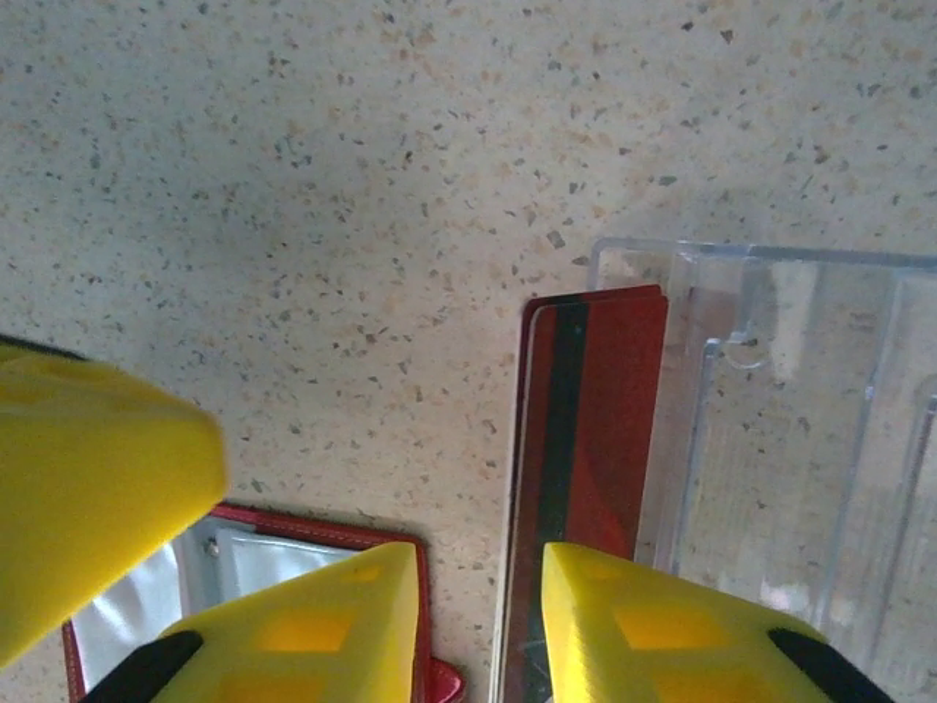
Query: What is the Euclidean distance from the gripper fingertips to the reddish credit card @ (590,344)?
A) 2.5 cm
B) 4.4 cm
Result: B
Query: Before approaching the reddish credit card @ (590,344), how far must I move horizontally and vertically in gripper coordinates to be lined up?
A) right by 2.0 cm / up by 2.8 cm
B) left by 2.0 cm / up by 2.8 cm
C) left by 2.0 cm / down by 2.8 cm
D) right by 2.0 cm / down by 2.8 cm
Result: A
